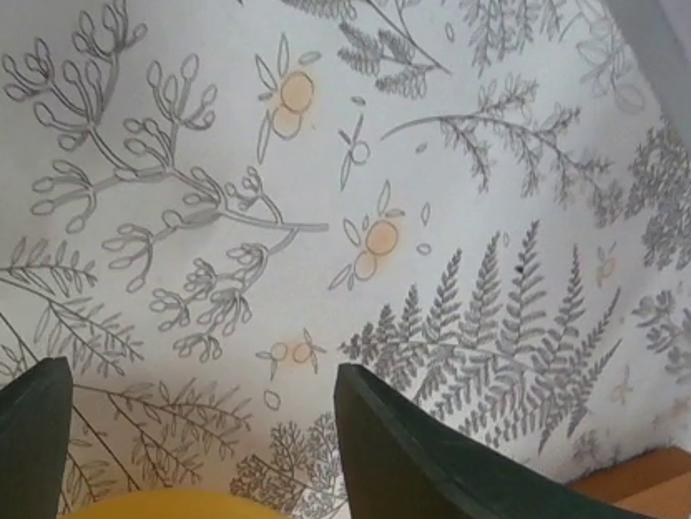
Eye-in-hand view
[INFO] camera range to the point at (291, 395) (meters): 0.229
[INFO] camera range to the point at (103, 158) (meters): 0.166
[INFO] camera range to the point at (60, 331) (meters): 0.172
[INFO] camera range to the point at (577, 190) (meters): 0.283
